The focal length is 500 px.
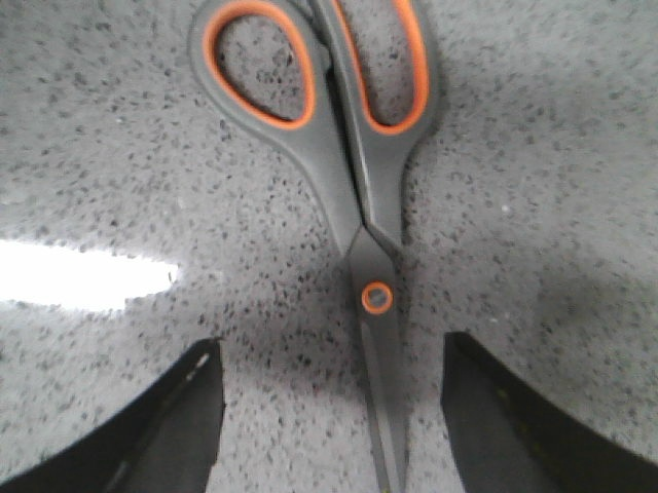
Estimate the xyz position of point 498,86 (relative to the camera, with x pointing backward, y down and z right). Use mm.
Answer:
(-185, -54, 60)

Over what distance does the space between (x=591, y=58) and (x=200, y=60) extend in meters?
0.142

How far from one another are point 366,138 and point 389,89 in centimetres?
2.2

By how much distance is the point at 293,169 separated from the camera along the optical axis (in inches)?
6.90

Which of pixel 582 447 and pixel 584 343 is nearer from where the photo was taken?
pixel 582 447

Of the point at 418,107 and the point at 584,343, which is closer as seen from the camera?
the point at 418,107

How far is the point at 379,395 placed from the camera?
0.178m

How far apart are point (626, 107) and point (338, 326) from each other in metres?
0.137

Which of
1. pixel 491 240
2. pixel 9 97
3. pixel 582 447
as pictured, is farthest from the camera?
pixel 491 240

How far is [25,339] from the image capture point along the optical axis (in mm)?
166

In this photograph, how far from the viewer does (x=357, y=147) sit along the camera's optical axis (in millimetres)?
167

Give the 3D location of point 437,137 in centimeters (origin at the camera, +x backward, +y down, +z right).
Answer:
(-18.2, -3.6, 3.8)

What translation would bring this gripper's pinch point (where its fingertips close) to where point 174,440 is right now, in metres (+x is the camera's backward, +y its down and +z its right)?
(0.038, 0.000, -0.025)

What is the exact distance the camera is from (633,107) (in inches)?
7.61

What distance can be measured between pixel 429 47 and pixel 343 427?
0.137 meters

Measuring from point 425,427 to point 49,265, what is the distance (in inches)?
5.62

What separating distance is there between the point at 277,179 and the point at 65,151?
0.068m

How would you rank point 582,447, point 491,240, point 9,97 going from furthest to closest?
point 491,240, point 9,97, point 582,447

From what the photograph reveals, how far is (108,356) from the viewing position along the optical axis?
17.0 centimetres

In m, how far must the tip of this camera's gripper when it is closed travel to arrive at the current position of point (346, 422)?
0.076

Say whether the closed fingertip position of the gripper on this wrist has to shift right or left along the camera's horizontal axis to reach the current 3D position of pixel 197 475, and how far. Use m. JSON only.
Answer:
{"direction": "left", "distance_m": 0.025}

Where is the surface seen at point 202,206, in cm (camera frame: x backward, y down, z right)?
(-17.1, -1.0, -4.5)

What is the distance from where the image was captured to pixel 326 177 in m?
0.167

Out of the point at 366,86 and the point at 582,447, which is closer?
the point at 582,447

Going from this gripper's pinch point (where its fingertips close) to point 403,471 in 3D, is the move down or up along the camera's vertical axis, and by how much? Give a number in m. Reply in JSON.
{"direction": "down", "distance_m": 0.053}

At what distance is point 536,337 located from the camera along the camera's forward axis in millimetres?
193

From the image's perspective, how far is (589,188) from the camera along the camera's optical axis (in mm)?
192
